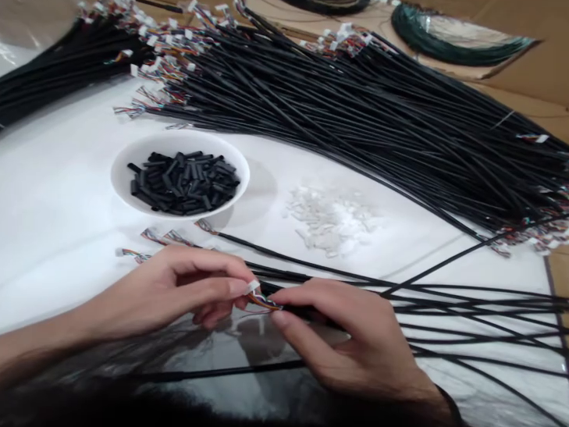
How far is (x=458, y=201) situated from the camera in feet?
1.05

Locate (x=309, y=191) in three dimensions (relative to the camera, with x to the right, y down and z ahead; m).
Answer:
(0.028, -0.034, 0.281)

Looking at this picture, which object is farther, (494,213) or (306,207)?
(494,213)

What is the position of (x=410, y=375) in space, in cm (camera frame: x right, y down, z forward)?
(7.6, 13.1, 15.6)

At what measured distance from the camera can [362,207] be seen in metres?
0.29

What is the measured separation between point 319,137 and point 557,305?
0.38m

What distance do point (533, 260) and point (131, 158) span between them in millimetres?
487

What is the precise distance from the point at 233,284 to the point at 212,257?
3.1cm

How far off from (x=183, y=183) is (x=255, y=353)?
0.22 meters

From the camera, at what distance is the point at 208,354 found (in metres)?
0.21

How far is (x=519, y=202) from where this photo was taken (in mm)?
287

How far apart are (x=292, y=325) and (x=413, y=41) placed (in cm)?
57.9

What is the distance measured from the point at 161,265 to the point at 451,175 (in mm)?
339

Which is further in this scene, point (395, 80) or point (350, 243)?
point (395, 80)

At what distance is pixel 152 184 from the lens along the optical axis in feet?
0.75

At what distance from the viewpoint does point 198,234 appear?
0.799ft

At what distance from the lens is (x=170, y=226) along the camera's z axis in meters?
0.24

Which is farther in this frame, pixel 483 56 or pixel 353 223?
pixel 483 56

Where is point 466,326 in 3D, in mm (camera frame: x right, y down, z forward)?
(187, 154, 266)

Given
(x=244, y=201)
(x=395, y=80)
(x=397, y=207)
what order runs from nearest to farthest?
(x=244, y=201) → (x=397, y=207) → (x=395, y=80)

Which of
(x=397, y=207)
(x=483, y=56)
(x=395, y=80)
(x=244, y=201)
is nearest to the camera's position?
(x=244, y=201)

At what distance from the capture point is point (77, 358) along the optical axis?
7.20 inches

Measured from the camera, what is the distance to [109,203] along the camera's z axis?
0.24 metres
